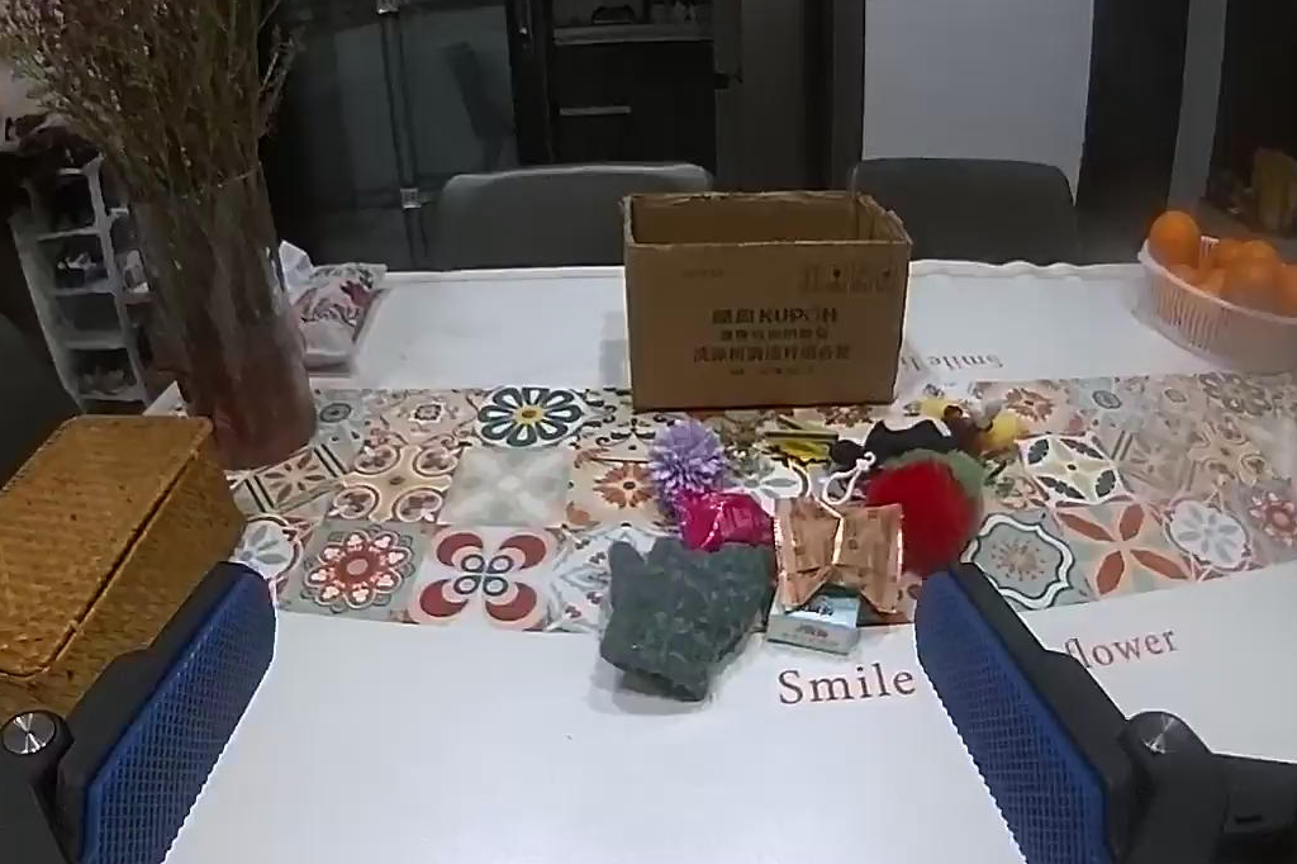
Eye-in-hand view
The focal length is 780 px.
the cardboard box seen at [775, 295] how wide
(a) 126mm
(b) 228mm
(b) 228mm
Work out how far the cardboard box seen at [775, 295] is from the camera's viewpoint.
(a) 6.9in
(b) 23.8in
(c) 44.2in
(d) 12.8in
(b) 23.8in
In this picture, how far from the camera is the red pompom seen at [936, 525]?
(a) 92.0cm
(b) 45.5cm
(b) 45.5cm
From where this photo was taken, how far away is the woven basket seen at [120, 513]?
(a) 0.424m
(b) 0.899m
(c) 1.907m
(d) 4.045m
(a) 0.424m
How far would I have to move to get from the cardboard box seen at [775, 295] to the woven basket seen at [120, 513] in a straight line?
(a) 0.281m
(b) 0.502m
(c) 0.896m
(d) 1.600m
(b) 0.502m
